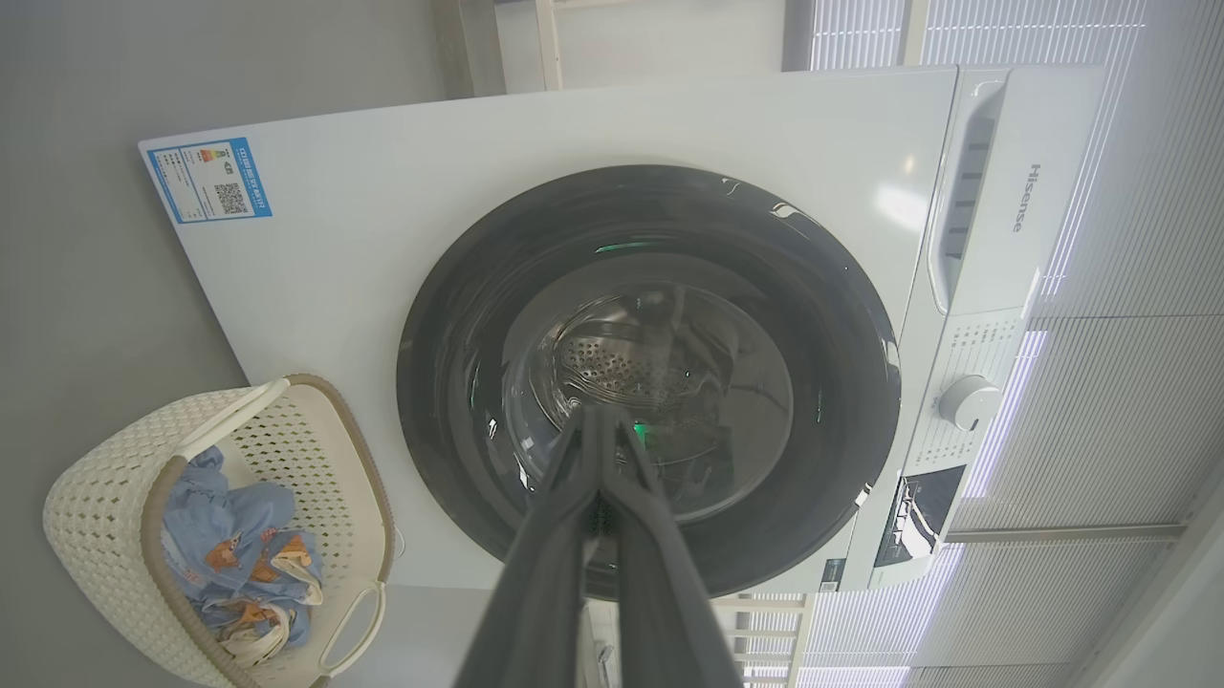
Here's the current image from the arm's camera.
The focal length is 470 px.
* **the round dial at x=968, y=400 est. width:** 5.2 cm.
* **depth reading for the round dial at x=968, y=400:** 45.9 cm.
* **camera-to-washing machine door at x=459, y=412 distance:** 47.4 cm.
